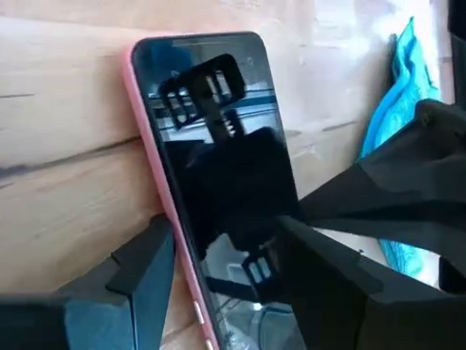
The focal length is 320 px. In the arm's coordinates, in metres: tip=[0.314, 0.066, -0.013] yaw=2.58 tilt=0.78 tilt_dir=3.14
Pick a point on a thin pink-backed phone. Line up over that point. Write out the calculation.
Thin pink-backed phone: at (159, 57)
Going straight down, the gripper lands at: (227, 232)
Offset right in the picture ≈ -0.028 m
Offset up in the picture ≈ 0.054 m
Picture right, in the arm's axes = (cos(yaw), sin(yaw)) = (cos(2.58), sin(2.58)) = (-0.846, 0.533)
Picture up, in the arm's axes = (-sin(yaw), cos(yaw)) = (-0.533, -0.846)
Move = offset right · picture right + offset up · picture up = -0.028 · (-0.846, 0.533) + 0.054 · (-0.533, -0.846) = (-0.005, -0.061) m
Goal = tip + move = (0.314, 0.066) + (-0.005, -0.061) = (0.309, 0.005) m
Distance to move = √((-0.005)² + (-0.061)²) = 0.061 m
Already lined up (within 0.02 m)? 0.061 ≥ 0.02, so no
